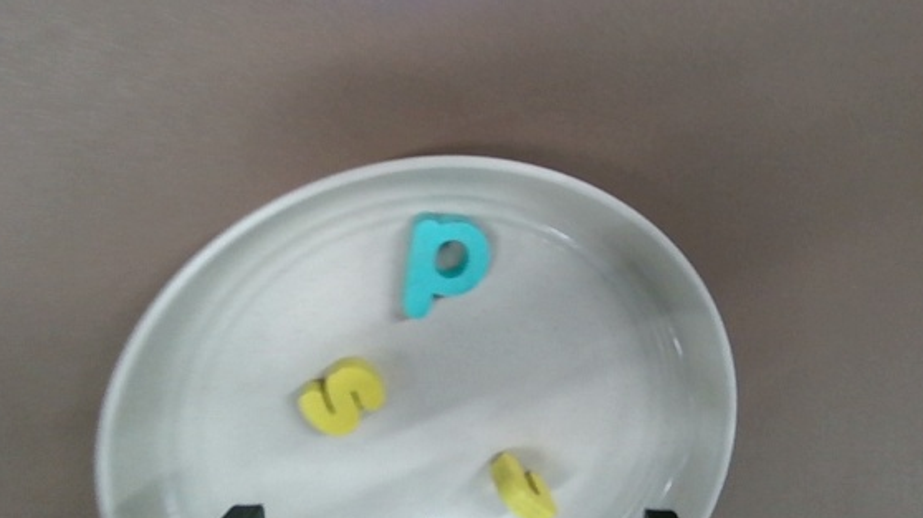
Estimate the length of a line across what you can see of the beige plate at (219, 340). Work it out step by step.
Actual size: about 19.4 cm
Edges: (100, 421), (735, 421)
Apparent size = 735 - 100 = 635 px
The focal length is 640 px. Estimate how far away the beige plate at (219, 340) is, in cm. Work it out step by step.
Distance = focal length * actual size / apparent size = 640 * 19.4 / 635 = 19.6 cm
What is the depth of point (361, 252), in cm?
19.3
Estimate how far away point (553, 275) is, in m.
0.211
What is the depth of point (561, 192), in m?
0.187
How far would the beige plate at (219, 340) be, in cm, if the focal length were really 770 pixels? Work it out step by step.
Distance = focal length * actual size / apparent size = 770 * 19.4 / 635 = 23.5 cm
